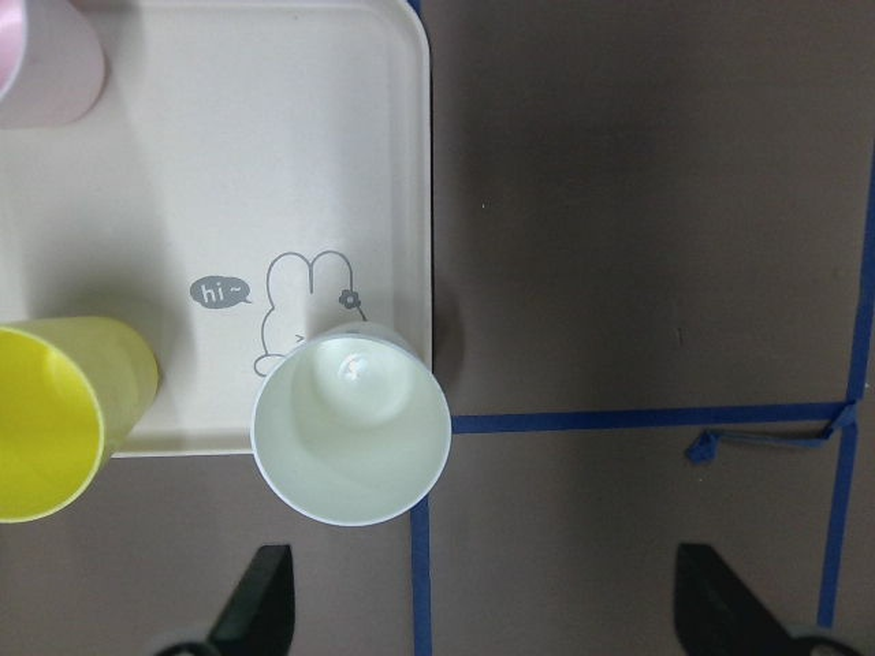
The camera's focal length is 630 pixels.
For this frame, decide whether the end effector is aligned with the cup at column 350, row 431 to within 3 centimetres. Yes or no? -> no
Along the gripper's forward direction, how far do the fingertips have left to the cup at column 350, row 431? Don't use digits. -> sixteen centimetres
